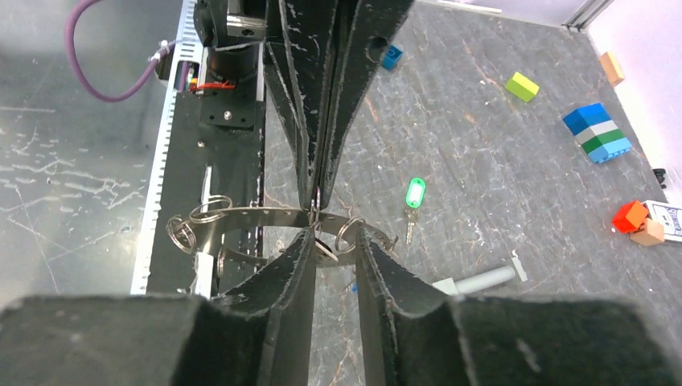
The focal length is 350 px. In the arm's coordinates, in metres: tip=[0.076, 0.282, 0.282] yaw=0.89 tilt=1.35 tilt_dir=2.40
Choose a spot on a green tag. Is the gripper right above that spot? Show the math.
Green tag: pixel (417, 185)
Spot straight below the gripper: (280, 314)
Offset right in the image ~ 0.179 m
Offset up in the image ~ 0.177 m
Image right, in the arm's axes = (cos(yaw), sin(yaw)) = (cos(0.89), sin(0.89)) = (0.629, 0.777)
Image up, in the arm's axes = (-sin(yaw), cos(yaw)) = (-0.777, 0.629)
Move = offset right * image right + offset up * image up = 0.179 * (0.629, 0.777) + 0.177 * (-0.777, 0.629) = (-0.025, 0.250) m
Target = tip + move = (0.076, 0.282) + (-0.025, 0.250) = (0.051, 0.532) m
Distance to move = sqrt((-0.025)**2 + 0.250**2) = 0.251 m
Lined up (within 0.02 m)? 0.251 >= 0.02, so no
